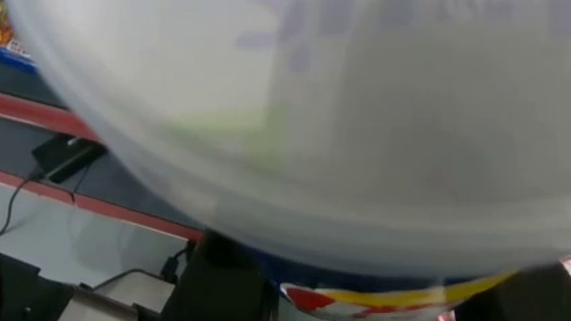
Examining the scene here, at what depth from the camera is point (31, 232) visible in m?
1.20

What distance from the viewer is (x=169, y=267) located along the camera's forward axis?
1.10 metres

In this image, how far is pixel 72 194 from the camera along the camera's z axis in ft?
3.77

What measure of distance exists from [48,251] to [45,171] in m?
0.21

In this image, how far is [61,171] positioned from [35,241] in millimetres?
213

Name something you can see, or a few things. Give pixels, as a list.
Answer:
- translucent lid [391, 69]

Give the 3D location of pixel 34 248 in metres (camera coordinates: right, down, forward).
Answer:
(-0.634, 0.223, 1.187)

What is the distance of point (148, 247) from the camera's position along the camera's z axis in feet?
3.76

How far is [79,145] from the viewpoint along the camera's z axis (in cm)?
111.7

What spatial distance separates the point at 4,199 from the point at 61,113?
655 millimetres

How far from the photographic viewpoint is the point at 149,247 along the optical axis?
114.5 cm

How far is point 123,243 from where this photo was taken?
115.8 centimetres

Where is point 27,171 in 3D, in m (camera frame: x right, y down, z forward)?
(-0.633, 0.026, 1.150)

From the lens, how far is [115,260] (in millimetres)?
1147
